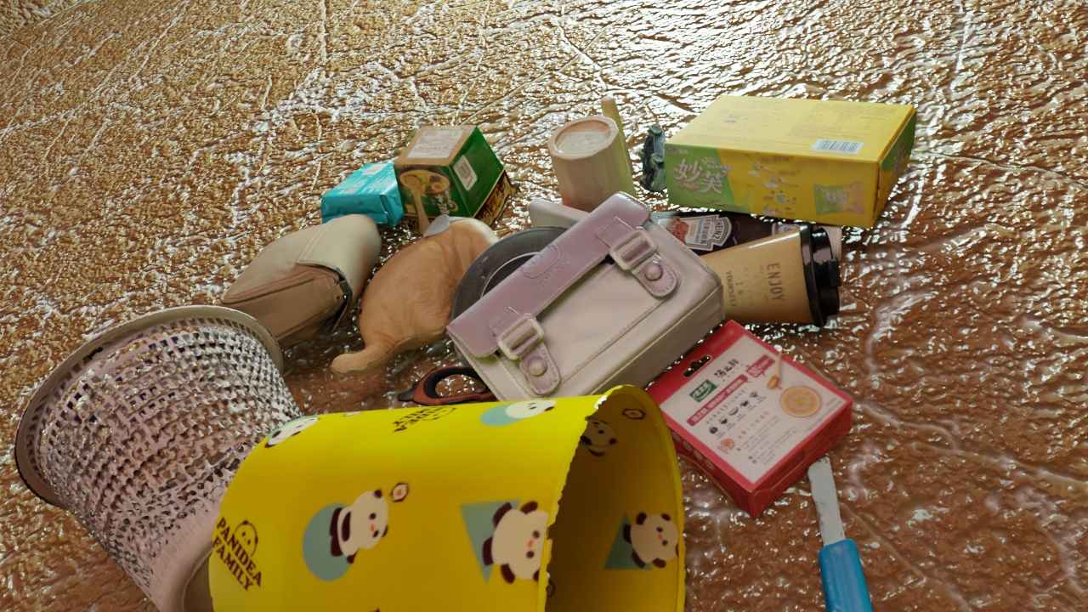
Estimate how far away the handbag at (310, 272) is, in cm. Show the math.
Edge pixels: (370, 218), (270, 333)
True size ≈ 16.8 cm
Size in pixels = √((370 − 270)² + (333 − 218)²) = 152 px
Focal length ≈ 780 px
Depth = focal length × true size / size in pixels = 780 × 16.8 / 152 = 86.2 cm
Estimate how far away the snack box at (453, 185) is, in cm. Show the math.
Edge pixels: (396, 178), (509, 178)
True size ≈ 13.5 cm
Size in pixels = 509 − 396 = 113 px
Depth = focal length × true size / size in pixels = 780 × 13.5 / 113 = 93.2 cm
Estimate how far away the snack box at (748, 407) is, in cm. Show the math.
Edge pixels: (688, 353), (806, 471)
True size ≈ 13.5 cm
Size in pixels = √((806 − 688)² + (471 − 353)²) = 167 px
Depth = focal length × true size / size in pixels = 780 × 13.5 / 167 = 63.1 cm
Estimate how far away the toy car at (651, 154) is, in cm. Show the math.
Edge pixels: (653, 124), (653, 192)
True size ≈ 7.8 cm
Size in pixels = 192 − 124 = 68 px
Depth = focal length × true size / size in pixels = 780 × 7.8 / 68 = 89.5 cm
